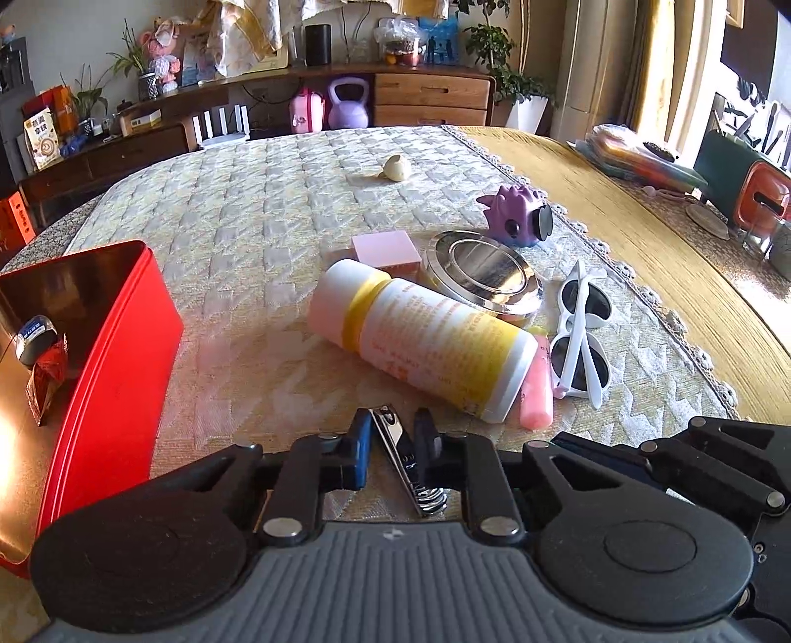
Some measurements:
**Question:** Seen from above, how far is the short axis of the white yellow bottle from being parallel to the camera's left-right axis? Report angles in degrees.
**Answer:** about 60°

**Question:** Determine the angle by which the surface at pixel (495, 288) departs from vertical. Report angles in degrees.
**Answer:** about 79°

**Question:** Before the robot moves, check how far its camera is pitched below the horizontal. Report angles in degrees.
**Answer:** about 45°

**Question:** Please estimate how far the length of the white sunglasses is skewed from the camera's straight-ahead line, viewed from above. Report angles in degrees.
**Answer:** about 22°

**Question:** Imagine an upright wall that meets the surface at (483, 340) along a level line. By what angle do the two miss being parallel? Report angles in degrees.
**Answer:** about 79°

